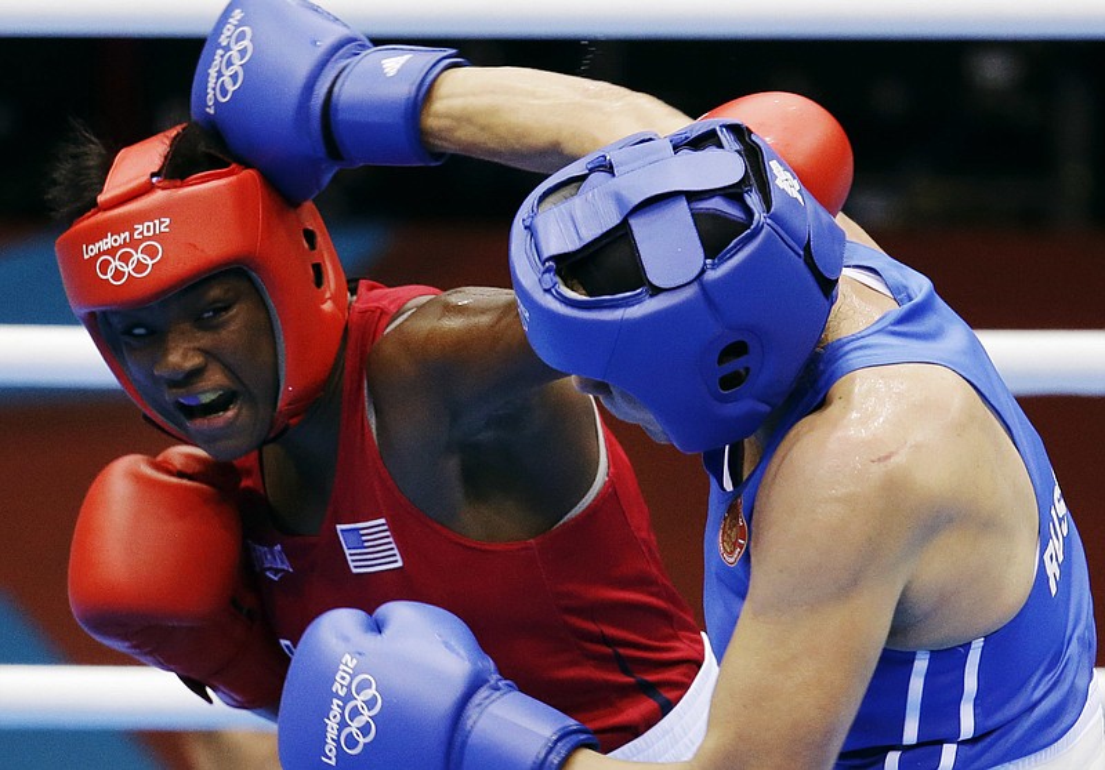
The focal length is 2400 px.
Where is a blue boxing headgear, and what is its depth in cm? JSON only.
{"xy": [678, 275], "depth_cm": 169.7}
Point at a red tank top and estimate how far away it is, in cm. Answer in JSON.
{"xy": [504, 592], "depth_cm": 212.7}
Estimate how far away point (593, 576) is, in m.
2.17
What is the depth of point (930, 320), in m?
1.82
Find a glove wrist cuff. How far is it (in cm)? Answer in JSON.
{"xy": [386, 105], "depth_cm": 205.7}
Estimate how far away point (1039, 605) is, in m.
1.78
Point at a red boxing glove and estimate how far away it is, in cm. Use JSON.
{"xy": [174, 576], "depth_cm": 208.1}
